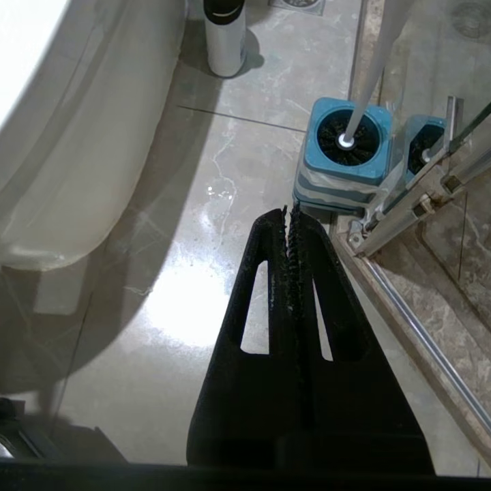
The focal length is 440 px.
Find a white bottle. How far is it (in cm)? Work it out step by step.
Position in the image: (232, 22)
Opposite edges: (206, 38), (244, 38)
Apparent span = 244 - 206 = 38 px
Real span: about 5.9 cm
Distance = focal length * real span / apparent span = 440 * 5.9 / 38 = 68.3 cm
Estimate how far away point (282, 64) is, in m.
0.76
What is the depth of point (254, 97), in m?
0.75
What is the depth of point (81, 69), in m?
0.37
